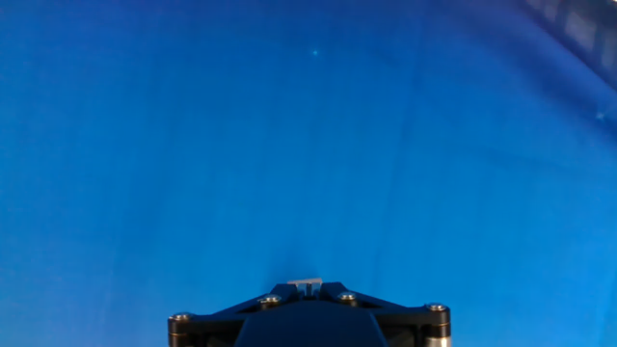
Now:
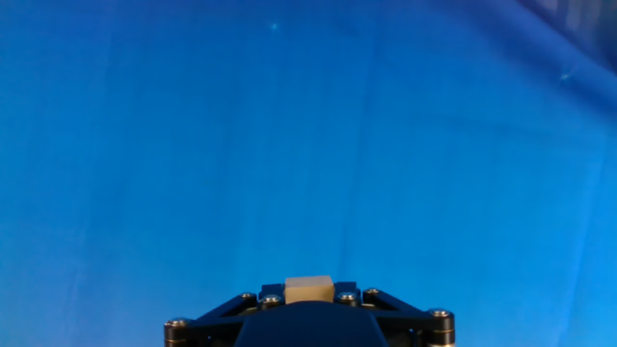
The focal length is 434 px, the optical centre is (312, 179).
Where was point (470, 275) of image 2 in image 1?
[499, 297]
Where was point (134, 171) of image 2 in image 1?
[166, 189]
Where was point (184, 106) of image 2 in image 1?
[217, 125]
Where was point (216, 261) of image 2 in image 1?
[246, 281]
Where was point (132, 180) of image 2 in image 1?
[164, 199]
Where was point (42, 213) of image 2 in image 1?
[73, 231]
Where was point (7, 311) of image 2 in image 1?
[36, 329]
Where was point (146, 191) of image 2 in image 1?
[177, 210]
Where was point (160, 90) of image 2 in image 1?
[193, 108]
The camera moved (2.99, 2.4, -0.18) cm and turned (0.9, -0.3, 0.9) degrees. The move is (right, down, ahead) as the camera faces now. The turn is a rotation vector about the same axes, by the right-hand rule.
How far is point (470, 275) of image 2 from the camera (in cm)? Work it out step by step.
In image 1: (499, 297)
Lens distortion: small
Corrected for the turn = (499, 297) rotated by (-0.9, 0.3, -0.9) degrees = (504, 302)
Shift in x = 504 - 470 = 34 px
Pixels from centre = 504 - 312 = 192 px
Depth = (focal length * move right - pixels from centre * move ahead) / shift = (434 * 2.99 - 192 * (-0.18)) / 34 = (1297.66 - (-34.56)) / 34 = 1332.22 / 34 = 39.2 cm
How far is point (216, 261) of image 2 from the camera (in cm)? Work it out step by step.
In image 1: (246, 281)
Lens distortion: small
Corrected for the turn = (246, 281) rotated by (-0.9, 0.3, -0.9) degrees = (250, 289)
Shift in x = 250 - 216 = 34 px
Pixels from centre = 250 - 312 = -62 px
Depth = (focal length * move right - pixels from centre * move ahead) / shift = (434 * 2.99 - (-62) * (-0.18)) / 34 = (1297.66 - 11.16) / 34 = 1286.5 / 34 = 37.8 cm
